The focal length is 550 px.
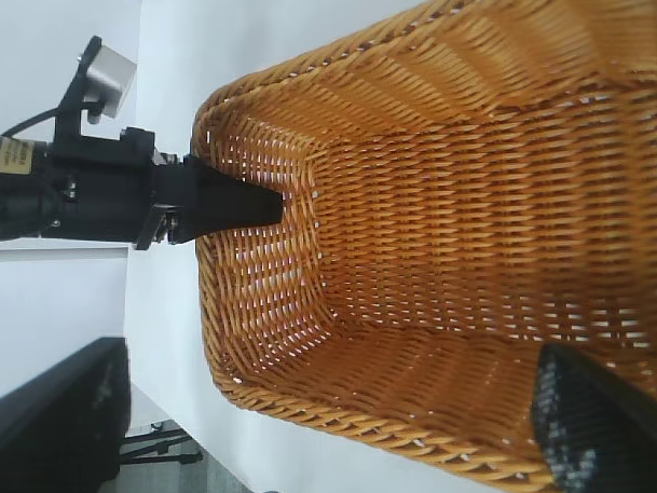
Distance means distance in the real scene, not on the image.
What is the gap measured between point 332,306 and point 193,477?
6.627 ft

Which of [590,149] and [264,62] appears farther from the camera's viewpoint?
[264,62]

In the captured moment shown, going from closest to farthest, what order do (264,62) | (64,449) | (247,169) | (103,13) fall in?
(64,449) < (247,169) < (264,62) < (103,13)

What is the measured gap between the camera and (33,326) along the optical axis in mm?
779

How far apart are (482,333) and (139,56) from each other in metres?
0.63

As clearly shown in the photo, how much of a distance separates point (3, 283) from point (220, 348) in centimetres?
53.6

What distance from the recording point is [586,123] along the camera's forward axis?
27.0 centimetres

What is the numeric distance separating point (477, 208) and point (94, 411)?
25.2cm

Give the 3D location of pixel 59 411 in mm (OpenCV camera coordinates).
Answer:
(-44, 27, 93)

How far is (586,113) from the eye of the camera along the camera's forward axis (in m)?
0.27

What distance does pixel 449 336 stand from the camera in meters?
0.33

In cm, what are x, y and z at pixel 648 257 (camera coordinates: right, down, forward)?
(14.4, 0.5, 25.0)

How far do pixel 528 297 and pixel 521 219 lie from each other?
4.1 cm

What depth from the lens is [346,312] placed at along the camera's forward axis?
0.40 metres

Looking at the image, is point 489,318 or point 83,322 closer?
point 489,318

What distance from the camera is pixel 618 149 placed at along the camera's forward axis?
0.851ft

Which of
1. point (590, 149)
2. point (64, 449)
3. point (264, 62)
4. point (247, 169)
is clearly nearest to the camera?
point (64, 449)

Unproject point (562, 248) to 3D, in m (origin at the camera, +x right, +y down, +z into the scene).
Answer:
(0.118, 0.001, 0.280)

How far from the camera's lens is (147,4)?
72.9cm

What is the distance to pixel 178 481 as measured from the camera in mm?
2248

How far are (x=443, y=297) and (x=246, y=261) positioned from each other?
0.425 ft

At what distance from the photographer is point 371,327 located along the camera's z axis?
0.37m
